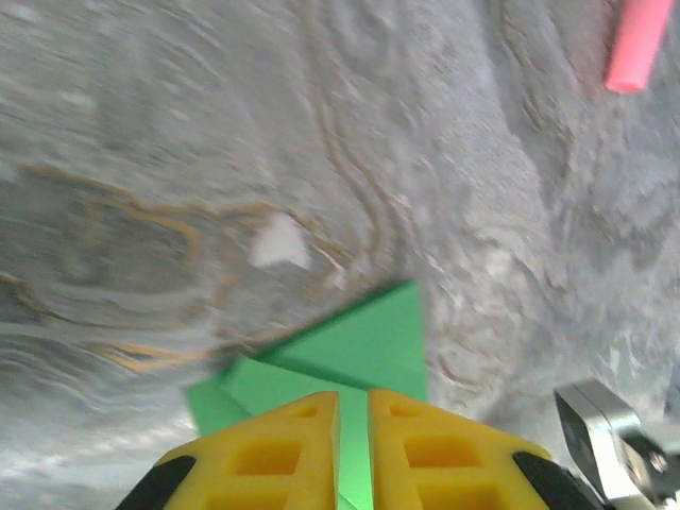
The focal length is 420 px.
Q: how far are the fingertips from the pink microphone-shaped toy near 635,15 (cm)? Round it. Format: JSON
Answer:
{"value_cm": 30}
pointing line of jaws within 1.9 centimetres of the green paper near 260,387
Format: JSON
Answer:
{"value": false}
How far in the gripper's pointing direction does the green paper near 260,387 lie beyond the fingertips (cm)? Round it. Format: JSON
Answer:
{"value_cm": 4}
